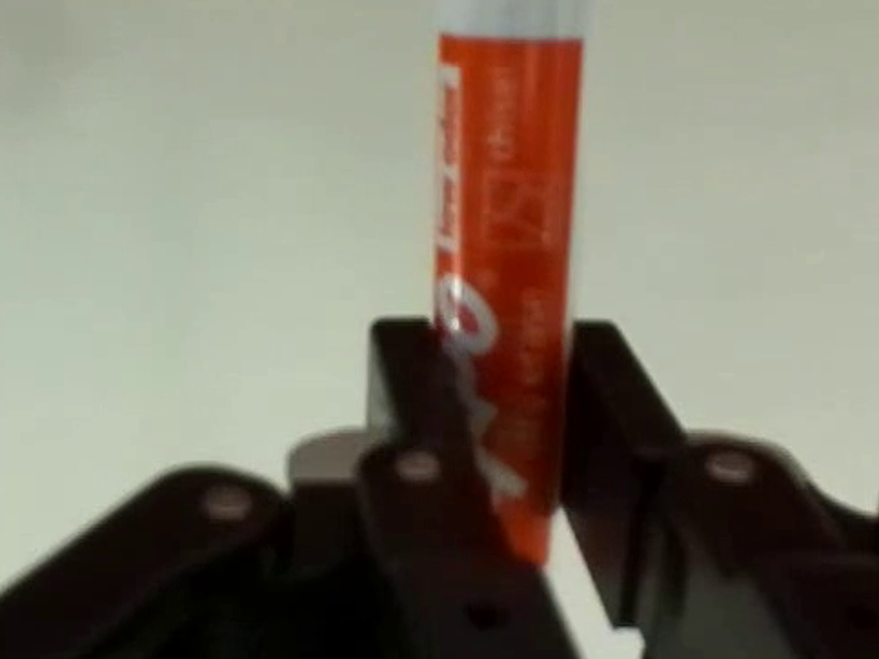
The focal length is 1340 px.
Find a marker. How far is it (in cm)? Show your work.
Pixel: (510, 202)
Opposite edges: (439, 212), (571, 222)
Apparent size = √((571 - 439)² + (222 - 212)²) = 132 px
Physical size ≈ 1.5 cm
Distance = focal length × physical size / apparent size = 1340 × 1.5 / 132 = 15.2 cm
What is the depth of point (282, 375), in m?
1.11
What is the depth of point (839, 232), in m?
1.14
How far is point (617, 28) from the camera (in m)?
1.09
